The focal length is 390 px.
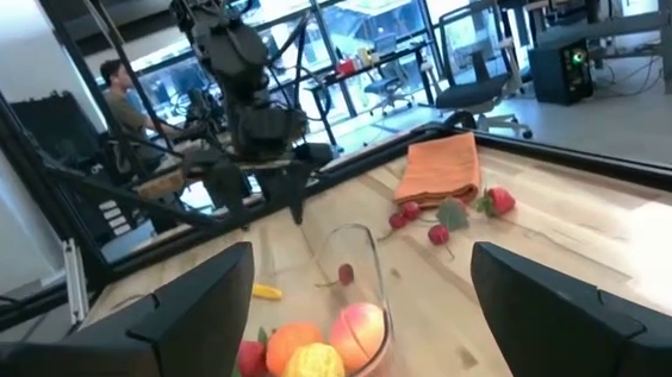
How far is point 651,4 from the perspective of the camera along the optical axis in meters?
3.060

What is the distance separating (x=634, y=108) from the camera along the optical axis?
2.755 meters

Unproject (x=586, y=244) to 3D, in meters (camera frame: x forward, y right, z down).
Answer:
(0.362, 0.237, 0.053)

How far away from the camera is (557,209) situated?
1.413ft

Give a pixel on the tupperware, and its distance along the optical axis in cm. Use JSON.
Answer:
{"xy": [350, 325], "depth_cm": 30.5}

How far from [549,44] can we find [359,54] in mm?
1751

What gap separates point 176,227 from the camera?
867 millimetres

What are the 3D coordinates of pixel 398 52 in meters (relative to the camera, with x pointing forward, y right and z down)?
(3.975, 0.642, -1.389)

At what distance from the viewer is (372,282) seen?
428mm

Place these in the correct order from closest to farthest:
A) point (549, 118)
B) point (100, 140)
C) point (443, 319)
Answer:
point (443, 319) → point (100, 140) → point (549, 118)

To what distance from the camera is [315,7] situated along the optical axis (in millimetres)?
3868

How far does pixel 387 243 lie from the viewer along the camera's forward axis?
1.628 ft

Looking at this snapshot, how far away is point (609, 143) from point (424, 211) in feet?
8.151

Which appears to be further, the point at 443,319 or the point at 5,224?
the point at 5,224

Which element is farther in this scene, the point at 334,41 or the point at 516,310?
the point at 334,41

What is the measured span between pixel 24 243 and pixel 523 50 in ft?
15.980

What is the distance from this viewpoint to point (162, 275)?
66.6cm

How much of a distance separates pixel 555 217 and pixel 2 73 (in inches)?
174.10
